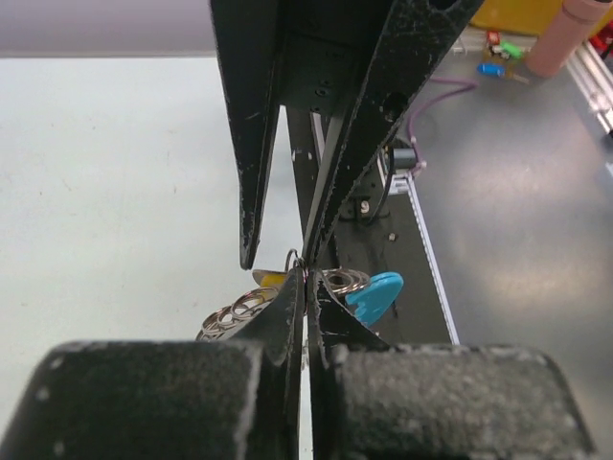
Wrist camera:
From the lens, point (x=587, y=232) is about 535 mm away.
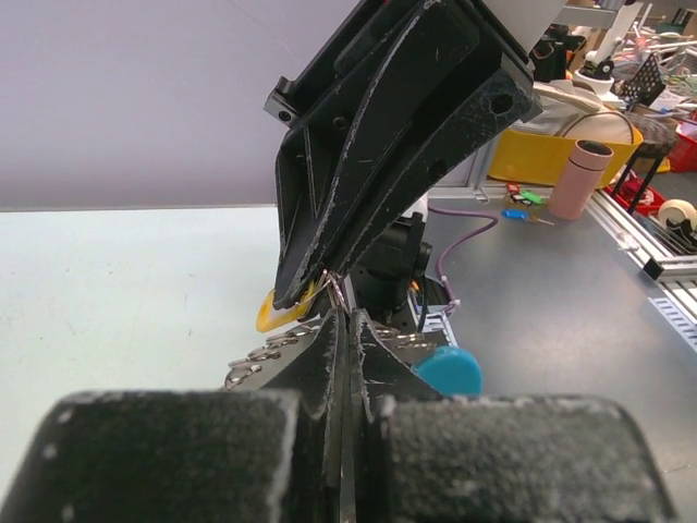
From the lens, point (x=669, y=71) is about 3447 mm away.
